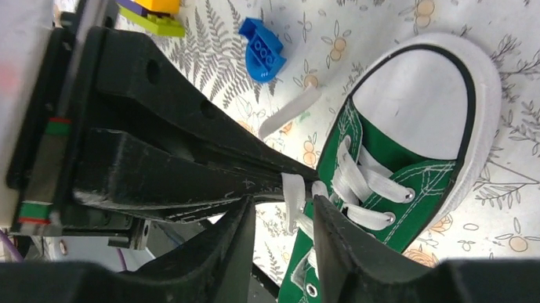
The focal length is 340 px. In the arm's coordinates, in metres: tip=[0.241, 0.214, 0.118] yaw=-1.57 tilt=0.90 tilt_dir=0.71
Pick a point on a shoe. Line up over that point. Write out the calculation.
Shoe: at (405, 151)
Going straight down, the gripper lands at: (352, 171)
Error right in the image ≈ 0.026 m
Error up in the image ≈ 0.013 m
Image right, in the arm's axes = (cos(yaw), sin(yaw)) = (cos(-1.57), sin(-1.57)) = (0.001, -1.000)
Image up, in the arm's axes = (-sin(yaw), cos(yaw)) = (1.000, 0.001)
Move = error right * image right + error up * image up = 0.026 * (0.001, -1.000) + 0.013 * (1.000, 0.001) = (0.013, -0.026) m
Target = tip + move = (0.241, 0.214) + (0.013, -0.026) = (0.254, 0.188) m
Length of the move = sqrt(0.013^2 + (-0.026)^2) = 0.029 m
Lined up before moving (within 0.02 m)? 0.029 >= 0.02, so no
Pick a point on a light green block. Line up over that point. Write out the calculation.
Light green block: at (163, 26)
Going straight down, the gripper lands at: (352, 171)
Error right in the image ≈ -0.227 m
Error up in the image ≈ 0.101 m
Image right, in the arm's axes = (cos(yaw), sin(yaw)) = (cos(-1.57), sin(-1.57)) = (0.001, -1.000)
Image up, in the arm's axes = (-sin(yaw), cos(yaw)) = (1.000, 0.001)
Move = error right * image right + error up * image up = -0.227 * (0.001, -1.000) + 0.101 * (1.000, 0.001) = (0.101, 0.227) m
Target = tip + move = (0.241, 0.214) + (0.101, 0.227) = (0.342, 0.441) m
Length of the move = sqrt(0.101^2 + 0.227^2) = 0.248 m
Lined up before moving (within 0.02 m)? 0.248 >= 0.02, so no
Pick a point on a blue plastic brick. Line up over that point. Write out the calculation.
Blue plastic brick: at (264, 61)
Going straight down, the gripper lands at: (352, 171)
Error right in the image ≈ -0.100 m
Error up in the image ≈ 0.064 m
Image right, in the arm's axes = (cos(yaw), sin(yaw)) = (cos(-1.57), sin(-1.57)) = (0.001, -1.000)
Image up, in the arm's axes = (-sin(yaw), cos(yaw)) = (1.000, 0.001)
Move = error right * image right + error up * image up = -0.100 * (0.001, -1.000) + 0.064 * (1.000, 0.001) = (0.064, 0.100) m
Target = tip + move = (0.241, 0.214) + (0.064, 0.100) = (0.305, 0.314) m
Length of the move = sqrt(0.064^2 + 0.100^2) = 0.119 m
Lined up before moving (within 0.02 m)? 0.119 >= 0.02, so no
